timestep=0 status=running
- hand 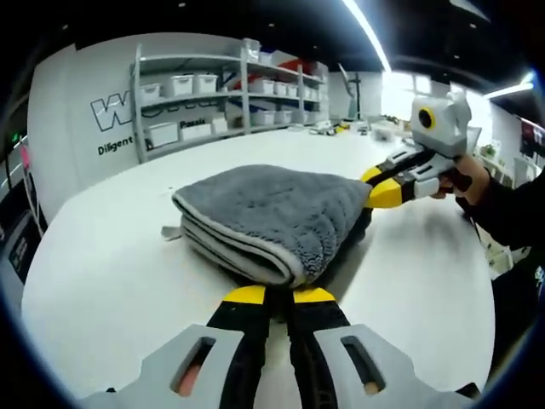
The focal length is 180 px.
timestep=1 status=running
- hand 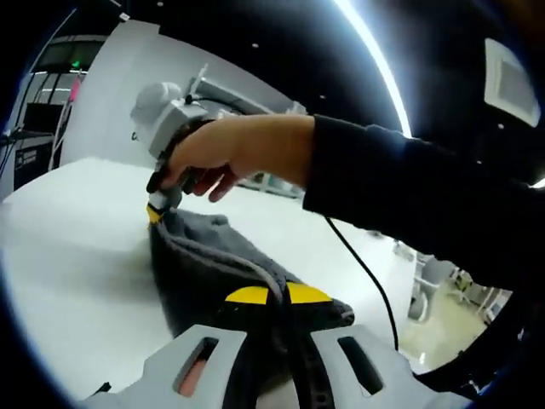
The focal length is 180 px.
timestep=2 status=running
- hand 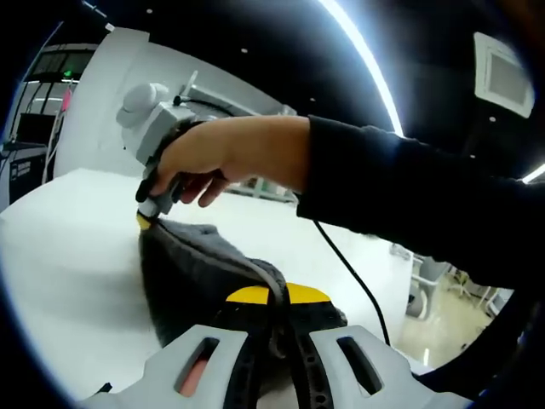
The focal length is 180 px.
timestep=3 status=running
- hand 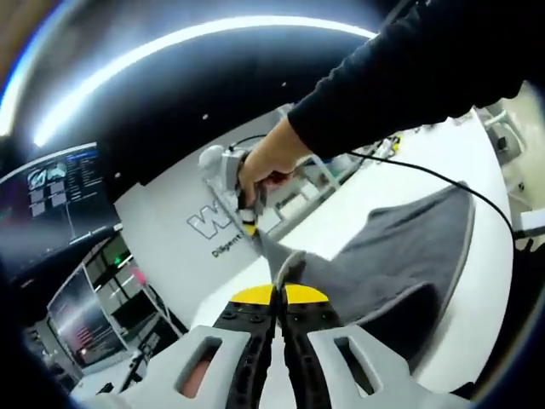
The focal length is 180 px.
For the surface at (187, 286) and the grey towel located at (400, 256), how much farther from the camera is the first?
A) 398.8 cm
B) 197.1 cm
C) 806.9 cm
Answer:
B
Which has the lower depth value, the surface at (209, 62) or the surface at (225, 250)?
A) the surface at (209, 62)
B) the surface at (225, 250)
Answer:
A
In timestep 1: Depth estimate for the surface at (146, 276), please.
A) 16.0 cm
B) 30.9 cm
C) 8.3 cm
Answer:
A
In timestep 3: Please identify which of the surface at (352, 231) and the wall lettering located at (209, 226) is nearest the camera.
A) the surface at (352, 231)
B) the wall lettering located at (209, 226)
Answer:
A
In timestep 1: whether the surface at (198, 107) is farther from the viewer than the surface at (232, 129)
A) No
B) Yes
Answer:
B
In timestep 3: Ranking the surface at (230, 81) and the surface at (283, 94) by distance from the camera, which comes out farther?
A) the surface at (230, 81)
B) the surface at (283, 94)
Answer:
B
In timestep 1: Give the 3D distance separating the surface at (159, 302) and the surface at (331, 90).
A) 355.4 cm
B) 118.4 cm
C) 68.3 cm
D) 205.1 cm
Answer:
A
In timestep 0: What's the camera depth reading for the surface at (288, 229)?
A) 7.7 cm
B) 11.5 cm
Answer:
B
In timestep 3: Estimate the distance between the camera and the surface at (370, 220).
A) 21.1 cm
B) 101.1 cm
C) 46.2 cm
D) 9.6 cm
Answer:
C
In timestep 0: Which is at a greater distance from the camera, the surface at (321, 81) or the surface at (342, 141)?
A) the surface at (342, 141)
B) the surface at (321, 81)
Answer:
B
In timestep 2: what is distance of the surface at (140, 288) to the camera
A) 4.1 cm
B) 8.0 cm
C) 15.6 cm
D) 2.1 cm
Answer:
C
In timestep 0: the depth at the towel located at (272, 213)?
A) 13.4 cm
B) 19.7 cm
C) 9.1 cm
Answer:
A
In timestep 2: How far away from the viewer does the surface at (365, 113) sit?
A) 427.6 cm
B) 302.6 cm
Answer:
B
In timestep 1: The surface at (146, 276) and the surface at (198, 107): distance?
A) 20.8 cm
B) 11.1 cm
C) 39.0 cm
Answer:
A
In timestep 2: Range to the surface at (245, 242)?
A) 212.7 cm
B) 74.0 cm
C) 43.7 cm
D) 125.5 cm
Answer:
C
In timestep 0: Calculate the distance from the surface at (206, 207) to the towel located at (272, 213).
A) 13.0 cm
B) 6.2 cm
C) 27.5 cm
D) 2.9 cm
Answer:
B
